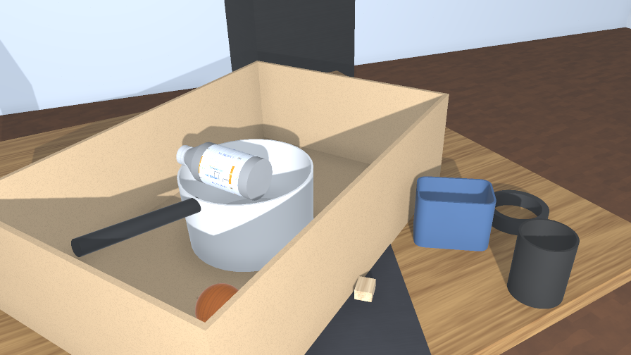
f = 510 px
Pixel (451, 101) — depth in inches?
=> Depth: 111.6 inches.
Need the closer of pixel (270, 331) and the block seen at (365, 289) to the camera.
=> Should be pixel (270, 331).
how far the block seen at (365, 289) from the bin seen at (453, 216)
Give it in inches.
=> Straight line: 6.9 inches.
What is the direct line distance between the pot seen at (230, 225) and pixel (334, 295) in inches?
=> Looks like 6.6 inches.
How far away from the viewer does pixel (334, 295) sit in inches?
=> 25.2 inches, roughly.
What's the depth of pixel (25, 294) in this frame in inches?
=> About 23.9 inches.
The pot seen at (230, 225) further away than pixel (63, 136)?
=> no
